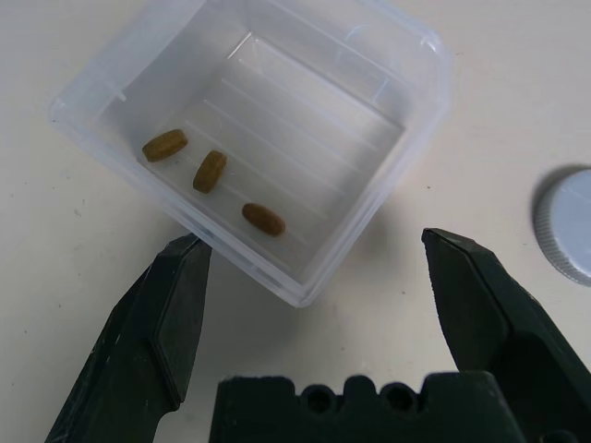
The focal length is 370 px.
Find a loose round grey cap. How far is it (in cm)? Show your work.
Pixel: (565, 226)
Edges: (561, 178), (561, 273)
Size in the image = 273 - 178 = 95 px
Physical size ~ 3.9 cm
Depth = focal length * physical size / size in the image = 370 * 3.9 / 95 = 15.2 cm
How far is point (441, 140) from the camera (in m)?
0.163
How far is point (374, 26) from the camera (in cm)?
17.5
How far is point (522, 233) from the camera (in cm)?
15.1
